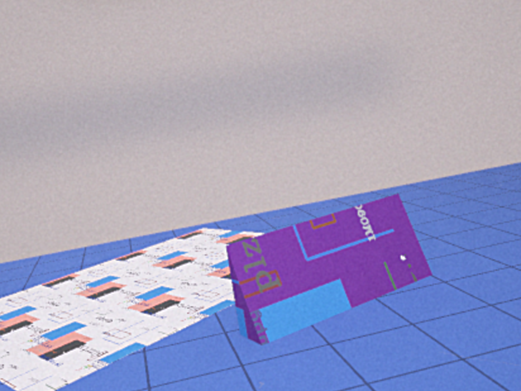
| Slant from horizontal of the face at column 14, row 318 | 0° |
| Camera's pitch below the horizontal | 10° |
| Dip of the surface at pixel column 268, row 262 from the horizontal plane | 67° |
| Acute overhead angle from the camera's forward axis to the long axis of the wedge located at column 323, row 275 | 58° |
